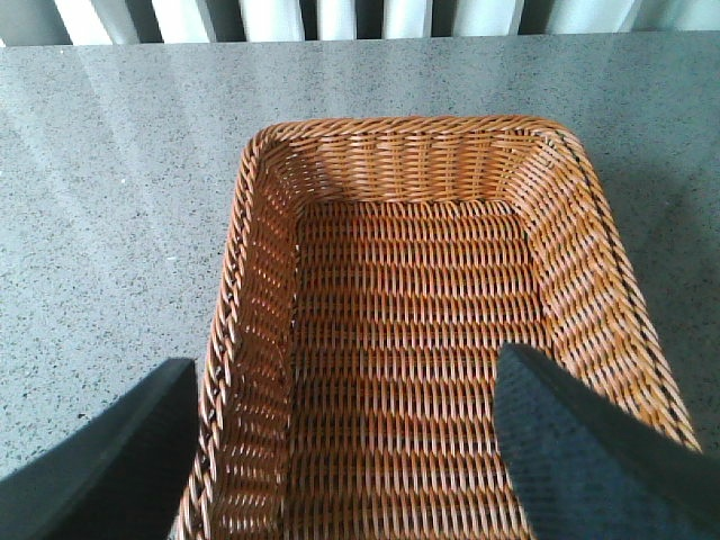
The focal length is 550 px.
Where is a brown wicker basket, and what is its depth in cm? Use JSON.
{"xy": [398, 246], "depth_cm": 40.9}
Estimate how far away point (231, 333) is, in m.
0.304
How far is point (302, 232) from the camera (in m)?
0.419
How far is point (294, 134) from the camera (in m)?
0.410
